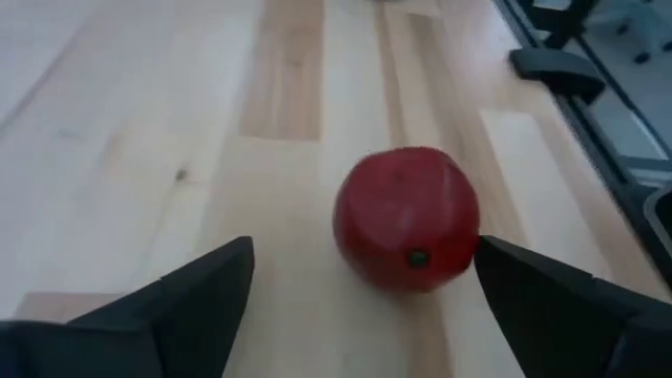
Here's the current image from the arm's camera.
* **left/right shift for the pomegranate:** right by 9 mm
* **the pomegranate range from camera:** 95 mm
